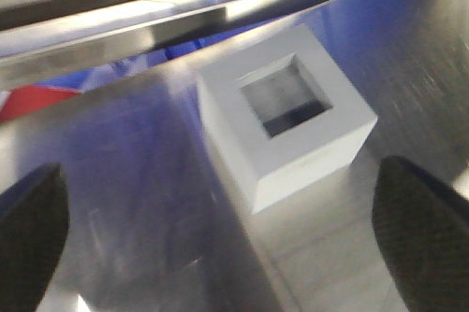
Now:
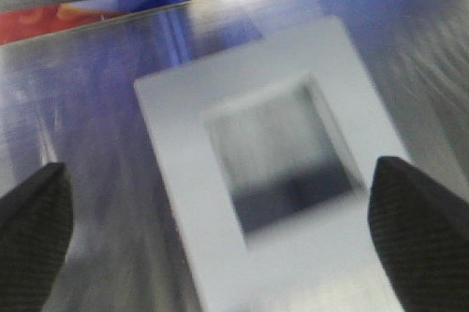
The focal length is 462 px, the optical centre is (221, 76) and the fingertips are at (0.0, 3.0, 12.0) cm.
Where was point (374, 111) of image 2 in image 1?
[333, 67]
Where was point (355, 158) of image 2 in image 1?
[325, 92]
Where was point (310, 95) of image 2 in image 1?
[297, 69]
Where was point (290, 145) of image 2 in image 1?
[288, 97]
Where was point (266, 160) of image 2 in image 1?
[276, 105]
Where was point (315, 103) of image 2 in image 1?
[300, 72]
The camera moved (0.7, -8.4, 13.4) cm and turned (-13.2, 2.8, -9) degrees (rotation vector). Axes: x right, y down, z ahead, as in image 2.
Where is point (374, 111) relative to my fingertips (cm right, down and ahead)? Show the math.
Same point in image 1: (333, 67)
Lens distortion: small
With the camera's turn undone = (333, 67) rotated by (13.2, -2.8, 9) degrees = (321, -24)
Shift in y = -24 - 111 = -135 px
Pixels from centre = -24 - 76 = -100 px
Depth = (focal length * move down - pixels from centre * move ahead) / shift = (462 * (-8.4) - (-100) * 13.4) / (-135) = (-3880.8 - (-1340)) / (-135) = -2540.8 / (-135) = 18.8 cm
Right of the camera = (x - centre x) * depth / focal length = (374 - 221) * 18.8 / 462 = 6.2 cm
Down from the camera = (y - centre y) * depth / focal length = (111 - 76) * 18.8 / 462 = 1.4 cm
From the fingertips = (right, down, depth) - fingertips = (6.2, 1.4, 18.8) - (0.0, 3.0, 12.0) = (6.2, -1.6, 6.8) cm
Would the fingertips close on that exact spot? no
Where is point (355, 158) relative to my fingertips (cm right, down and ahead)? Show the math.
Same point in image 1: (325, 92)
Lens distortion: small
With the camera's turn undone = (325, 92) rotated by (13.2, -2.8, 9) degrees = (307, 0)
Shift in y = 0 - 158 = -158 px
Pixels from centre = 0 - 76 = -76 px
Depth = (focal length * move down - pixels from centre * move ahead) / shift = (462 * (-8.4) - (-76) * 13.4) / (-158) = (-3880.8 - (-1018.4)) / (-158) = -2862.4 / (-158) = 18.1 cm
Right of the camera = (x - centre x) * depth / focal length = (355 - 221) * 18.1 / 462 = 5.2 cm
Down from the camera = (y - centre y) * depth / focal length = (158 - 76) * 18.1 / 462 = 3.2 cm
From the fingertips = (right, down, depth) - fingertips = (5.2, 3.2, 18.1) - (0.0, 3.0, 12.0) = (5.2, 0.2, 6.1) cm
Would the fingertips close on that exact spot? no
